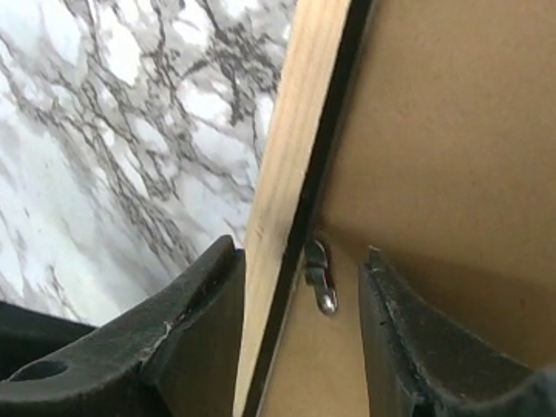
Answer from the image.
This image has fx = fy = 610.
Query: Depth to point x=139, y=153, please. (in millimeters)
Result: 236 mm.
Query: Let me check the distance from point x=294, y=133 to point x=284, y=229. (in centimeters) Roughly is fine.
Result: 3 cm.
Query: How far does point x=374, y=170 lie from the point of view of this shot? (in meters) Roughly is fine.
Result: 0.14 m.
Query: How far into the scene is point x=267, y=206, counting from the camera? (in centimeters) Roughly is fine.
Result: 17 cm.
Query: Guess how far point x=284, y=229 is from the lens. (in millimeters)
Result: 166 mm.
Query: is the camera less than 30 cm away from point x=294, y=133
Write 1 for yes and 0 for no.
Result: 1
